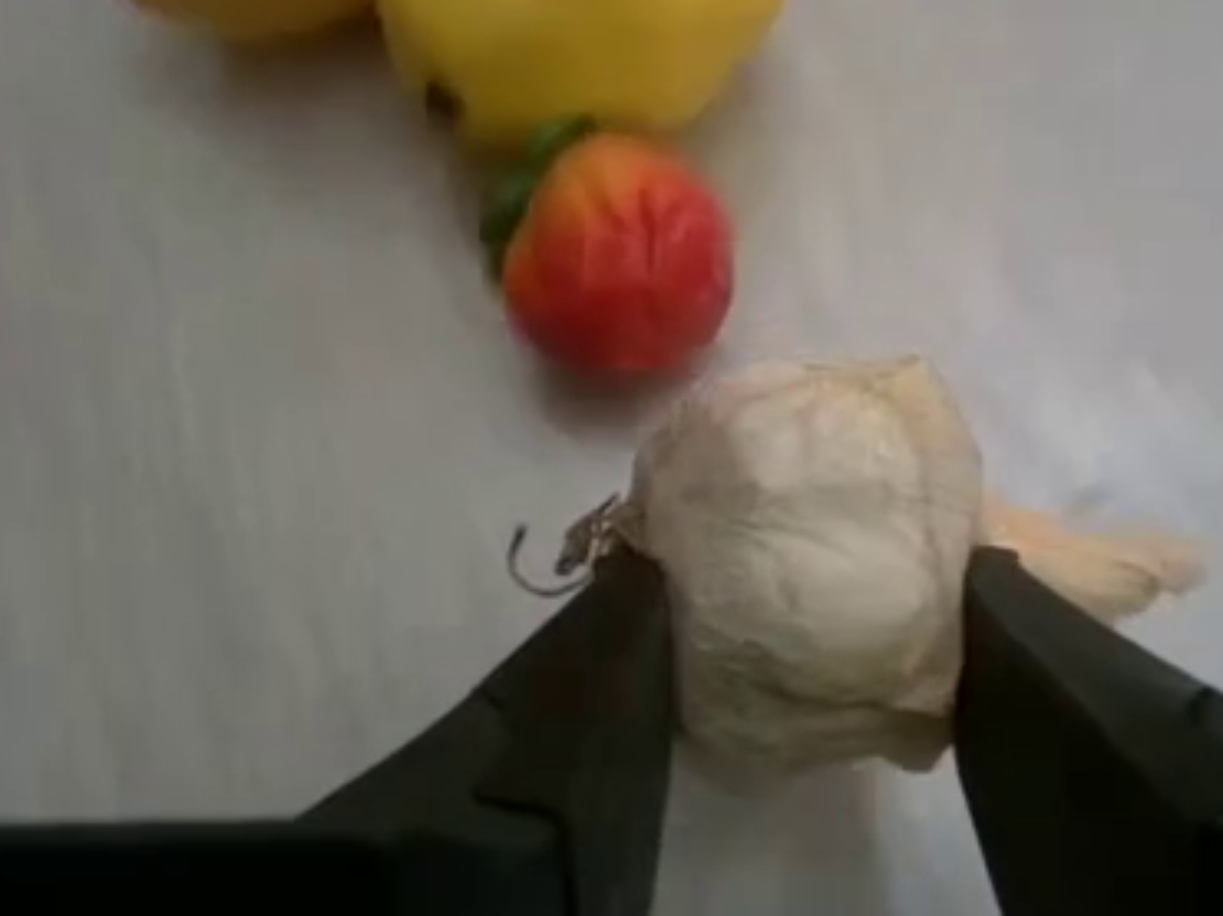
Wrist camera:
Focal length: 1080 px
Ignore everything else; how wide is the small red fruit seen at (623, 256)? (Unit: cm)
About 3cm.
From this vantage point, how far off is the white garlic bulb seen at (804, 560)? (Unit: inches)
About 4in.
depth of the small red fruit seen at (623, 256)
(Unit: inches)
About 5in.
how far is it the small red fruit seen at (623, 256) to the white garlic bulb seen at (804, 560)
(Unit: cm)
About 6cm.
